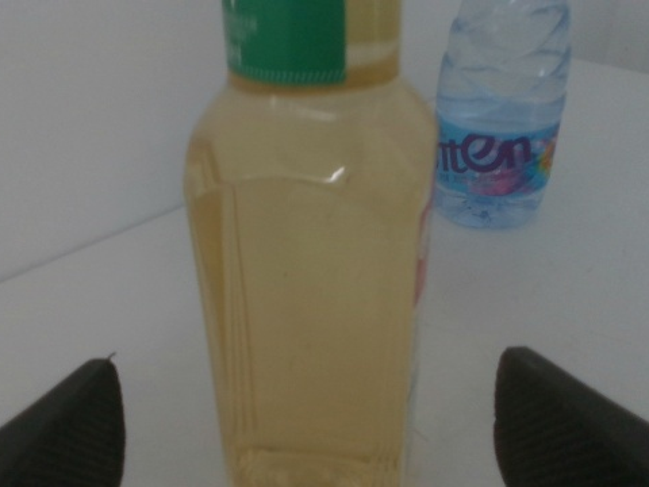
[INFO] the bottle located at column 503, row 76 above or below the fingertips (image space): above
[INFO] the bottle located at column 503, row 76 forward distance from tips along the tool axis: 20 cm
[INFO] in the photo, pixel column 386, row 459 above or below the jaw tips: below
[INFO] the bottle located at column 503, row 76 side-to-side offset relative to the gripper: 10 cm to the right
